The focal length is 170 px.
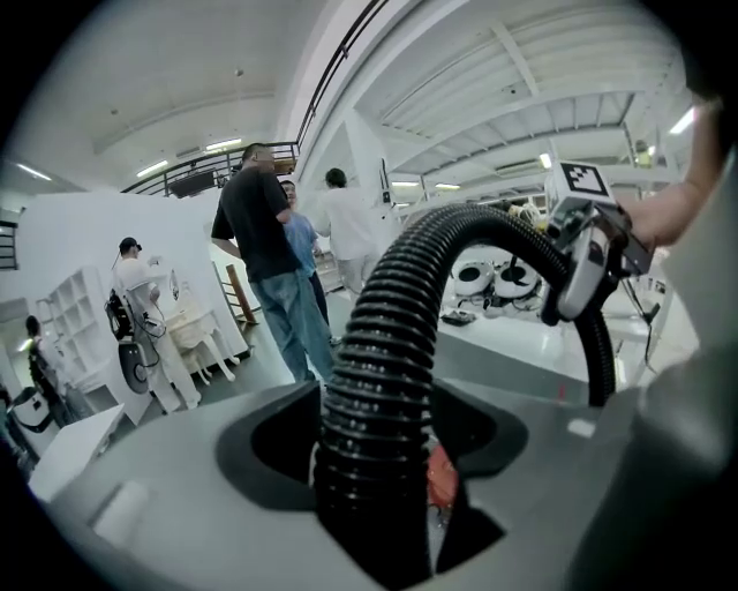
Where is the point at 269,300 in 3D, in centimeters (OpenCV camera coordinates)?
(-65.6, 3.7, 98.6)

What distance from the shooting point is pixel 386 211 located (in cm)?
158.7

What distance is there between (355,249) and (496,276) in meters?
1.167

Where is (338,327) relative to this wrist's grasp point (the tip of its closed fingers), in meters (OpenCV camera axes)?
(-0.496, 0.385, 2.186)

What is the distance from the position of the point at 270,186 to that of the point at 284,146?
12.802 feet

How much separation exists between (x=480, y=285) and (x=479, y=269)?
0.164 metres

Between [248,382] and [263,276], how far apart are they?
131.8 centimetres

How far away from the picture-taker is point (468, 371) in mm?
1079

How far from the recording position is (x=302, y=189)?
322.8 cm

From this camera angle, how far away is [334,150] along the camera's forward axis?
2.060 meters

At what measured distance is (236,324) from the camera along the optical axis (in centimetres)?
189.0

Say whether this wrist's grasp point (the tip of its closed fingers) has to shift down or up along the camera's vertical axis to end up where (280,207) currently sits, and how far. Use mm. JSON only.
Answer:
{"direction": "up", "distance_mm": 527}

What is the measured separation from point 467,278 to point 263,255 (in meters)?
1.461

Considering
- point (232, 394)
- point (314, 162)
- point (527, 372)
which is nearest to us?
point (527, 372)

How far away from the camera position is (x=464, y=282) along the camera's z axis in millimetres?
1319

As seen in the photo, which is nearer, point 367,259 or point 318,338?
point 318,338

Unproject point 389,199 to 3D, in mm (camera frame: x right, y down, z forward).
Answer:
(140, -926, 1553)

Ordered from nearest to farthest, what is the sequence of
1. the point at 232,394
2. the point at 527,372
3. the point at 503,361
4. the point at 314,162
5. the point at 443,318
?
the point at 527,372
the point at 503,361
the point at 232,394
the point at 443,318
the point at 314,162

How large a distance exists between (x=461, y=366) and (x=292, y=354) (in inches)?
48.01

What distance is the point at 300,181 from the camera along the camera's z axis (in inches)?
126.09

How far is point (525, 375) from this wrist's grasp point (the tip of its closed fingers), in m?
1.320

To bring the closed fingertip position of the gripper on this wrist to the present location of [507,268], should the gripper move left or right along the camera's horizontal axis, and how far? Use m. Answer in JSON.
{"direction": "right", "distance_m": 0.949}

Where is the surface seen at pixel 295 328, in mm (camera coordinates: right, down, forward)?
(-502, 214, 1042)

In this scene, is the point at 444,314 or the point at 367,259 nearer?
the point at 367,259

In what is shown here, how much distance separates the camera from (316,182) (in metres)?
3.072

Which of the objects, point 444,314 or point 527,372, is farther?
point 444,314

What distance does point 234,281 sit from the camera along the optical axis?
2.881 meters
